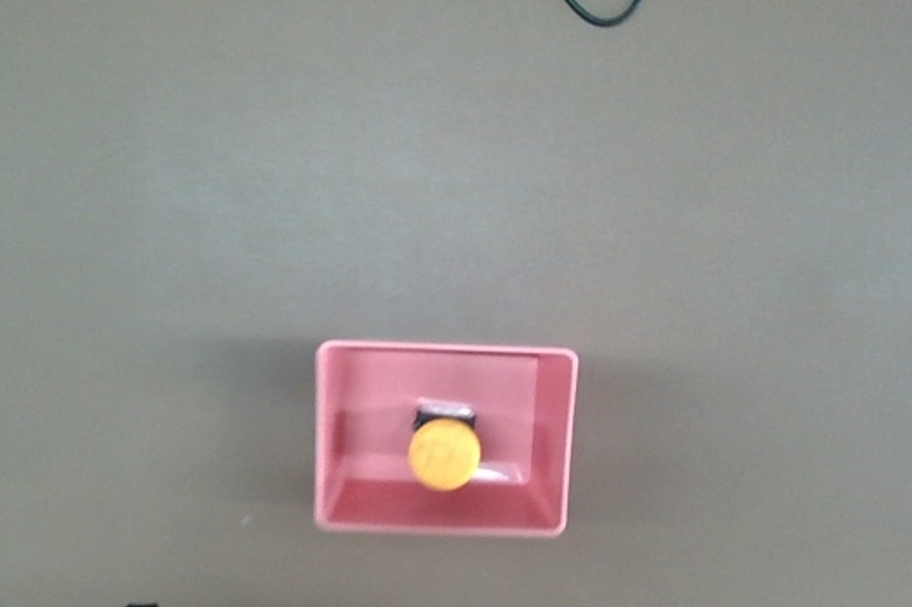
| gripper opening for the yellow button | 0.038 metres |
